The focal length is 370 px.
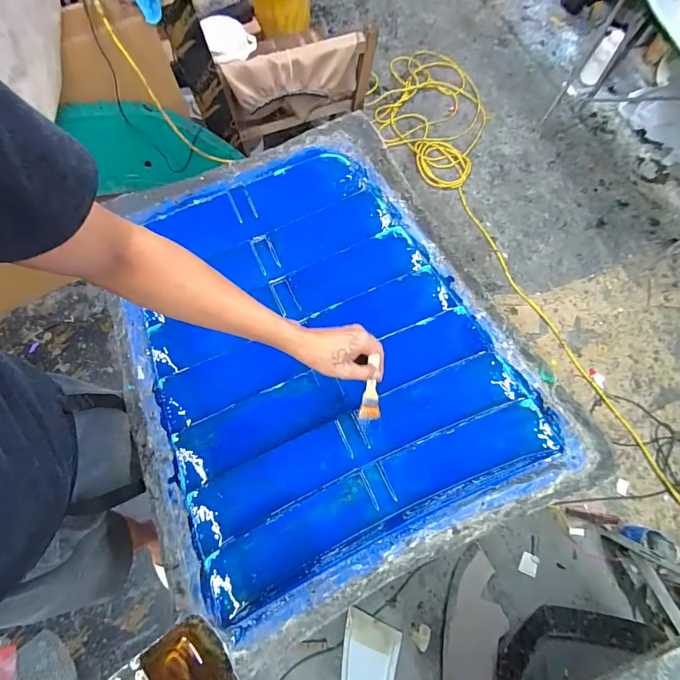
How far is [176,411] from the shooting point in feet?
1.904

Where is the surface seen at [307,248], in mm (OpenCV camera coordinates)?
(-64, -166, 716)

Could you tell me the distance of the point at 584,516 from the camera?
132.6 centimetres

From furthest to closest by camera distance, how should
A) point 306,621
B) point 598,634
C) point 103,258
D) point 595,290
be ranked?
1. point 595,290
2. point 598,634
3. point 306,621
4. point 103,258

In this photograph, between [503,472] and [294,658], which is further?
[294,658]

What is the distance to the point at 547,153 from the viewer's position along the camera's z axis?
1.851 m

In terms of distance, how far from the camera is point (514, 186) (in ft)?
5.851

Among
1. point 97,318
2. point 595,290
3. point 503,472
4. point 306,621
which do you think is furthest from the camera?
point 595,290

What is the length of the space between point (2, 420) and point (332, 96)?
1436 millimetres

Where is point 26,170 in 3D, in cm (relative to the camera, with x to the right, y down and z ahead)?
(-18.0, -9.5, 21.3)

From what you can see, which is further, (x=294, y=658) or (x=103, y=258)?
(x=294, y=658)

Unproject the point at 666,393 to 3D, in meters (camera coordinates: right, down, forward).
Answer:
(1.251, 0.217, 1.508)

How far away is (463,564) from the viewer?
1.210 meters

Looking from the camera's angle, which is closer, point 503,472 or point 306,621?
point 306,621

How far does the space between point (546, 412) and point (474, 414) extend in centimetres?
10.9

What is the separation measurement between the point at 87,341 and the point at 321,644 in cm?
136.2

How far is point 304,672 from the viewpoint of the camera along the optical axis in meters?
1.086

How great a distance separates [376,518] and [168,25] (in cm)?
126.4

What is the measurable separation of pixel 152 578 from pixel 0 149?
1347 millimetres

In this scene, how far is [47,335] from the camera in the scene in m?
1.397

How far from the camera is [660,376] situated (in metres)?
1.527

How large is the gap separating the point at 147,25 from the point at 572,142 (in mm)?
1790

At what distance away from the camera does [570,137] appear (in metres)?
1.877
